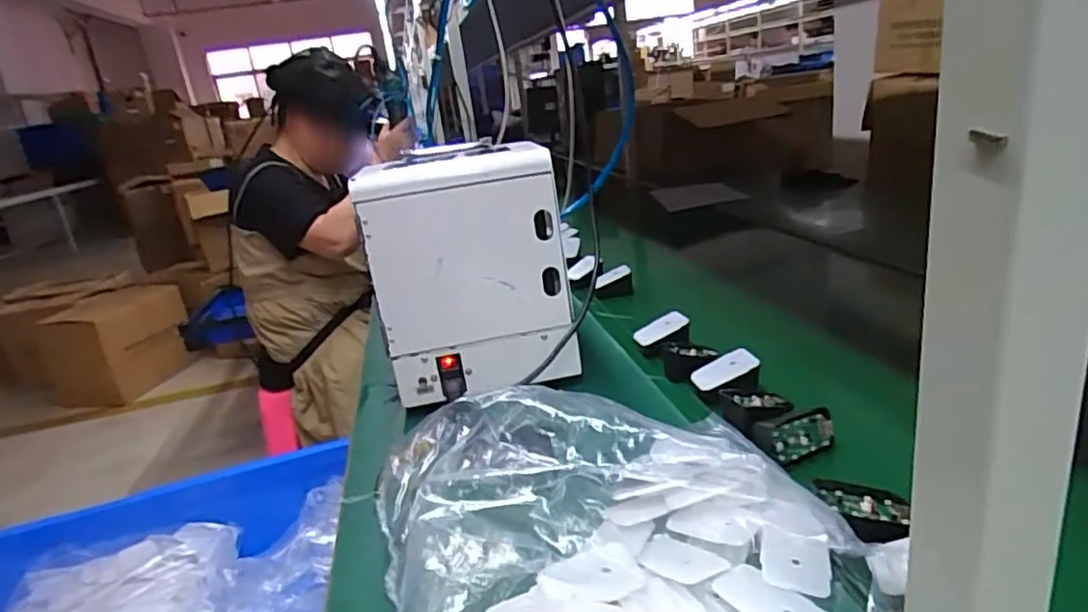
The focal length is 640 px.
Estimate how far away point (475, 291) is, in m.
0.681
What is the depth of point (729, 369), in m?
0.693
